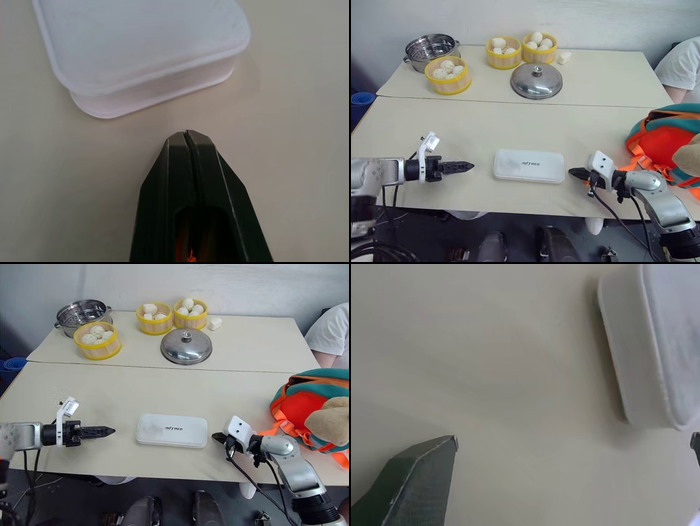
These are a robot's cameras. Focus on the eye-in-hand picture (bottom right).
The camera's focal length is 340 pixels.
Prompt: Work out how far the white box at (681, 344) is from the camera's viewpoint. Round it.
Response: ~15 cm

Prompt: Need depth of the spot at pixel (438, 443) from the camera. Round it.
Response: ~9 cm

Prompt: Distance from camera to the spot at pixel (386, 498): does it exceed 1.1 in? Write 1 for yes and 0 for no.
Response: 1

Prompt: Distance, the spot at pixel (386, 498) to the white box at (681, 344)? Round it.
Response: ~13 cm

